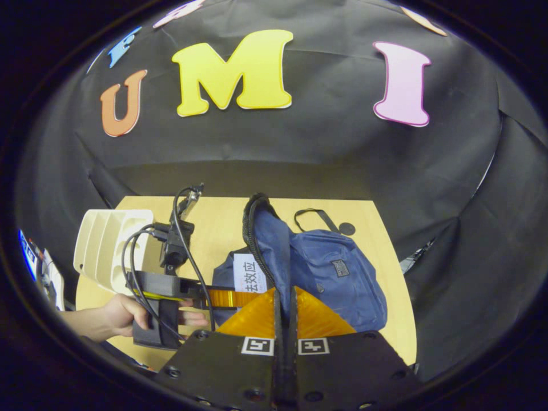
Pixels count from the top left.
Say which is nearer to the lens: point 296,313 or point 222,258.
The closer one is point 296,313.
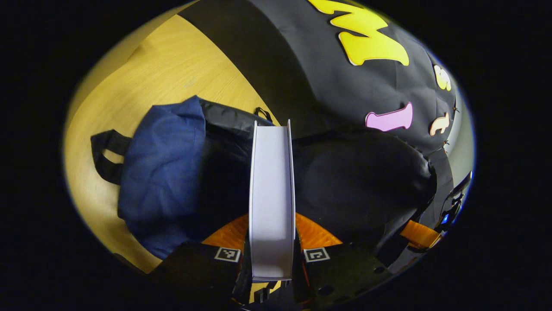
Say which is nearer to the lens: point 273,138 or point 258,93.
The closer one is point 273,138.
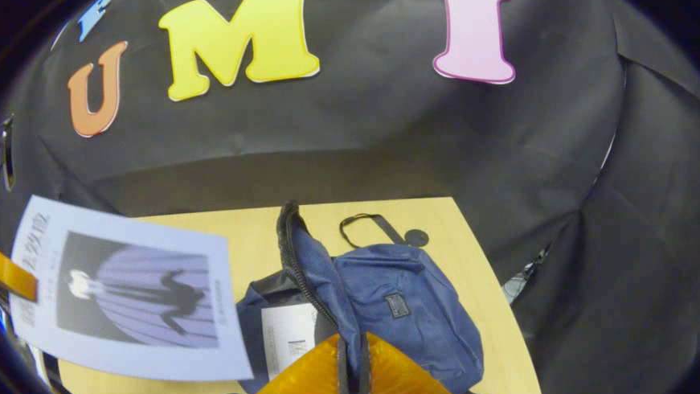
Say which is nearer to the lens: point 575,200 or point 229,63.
The closer one is point 229,63.
